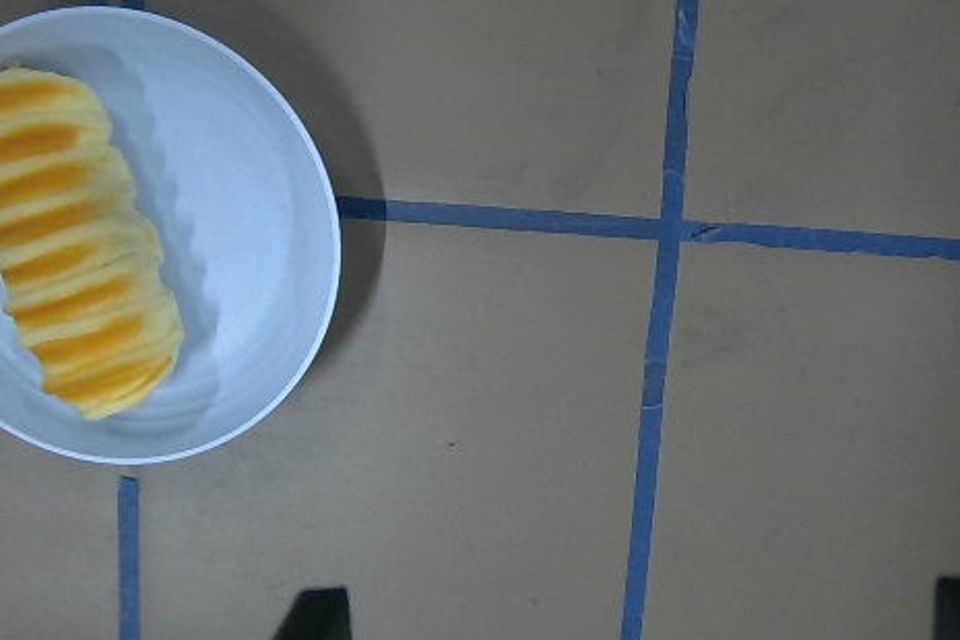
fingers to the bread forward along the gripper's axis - 9.6 inches.
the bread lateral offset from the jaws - Left: 8.5 inches.
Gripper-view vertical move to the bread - Up.
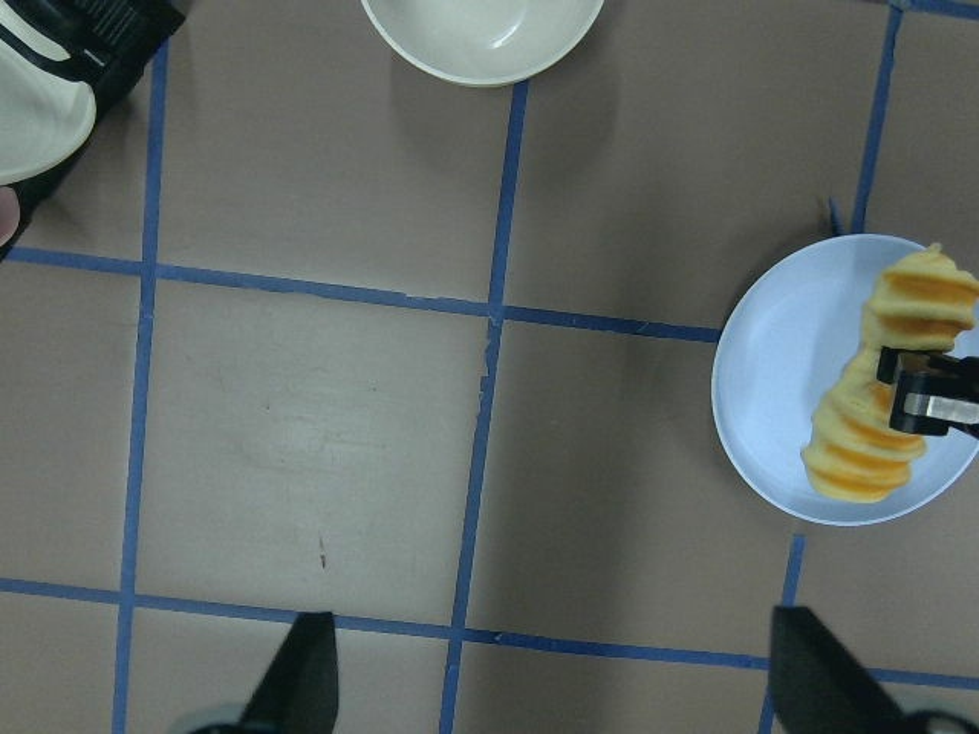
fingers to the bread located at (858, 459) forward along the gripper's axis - 9.3 inches.
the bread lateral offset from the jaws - Right: 7.5 inches.
